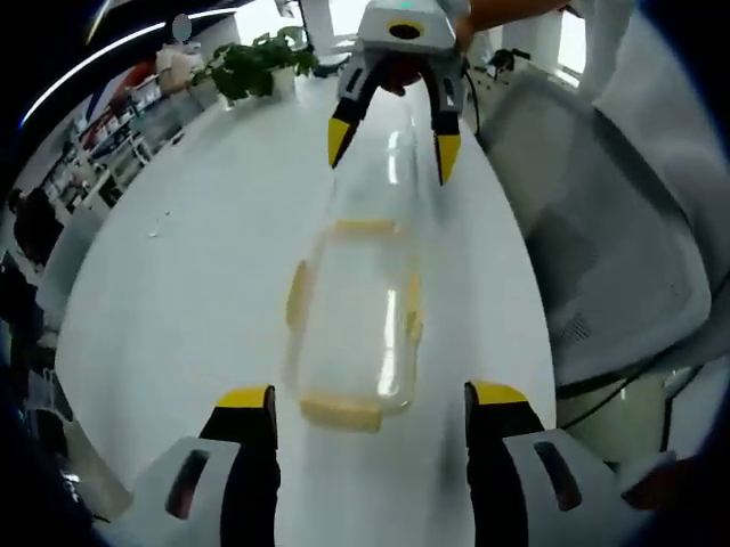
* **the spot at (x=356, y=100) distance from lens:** 17.3 centimeters
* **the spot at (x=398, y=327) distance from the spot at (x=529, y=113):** 37.2 centimeters
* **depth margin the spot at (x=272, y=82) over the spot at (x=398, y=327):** 33.4 centimeters
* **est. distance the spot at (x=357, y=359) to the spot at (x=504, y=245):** 19.7 centimeters
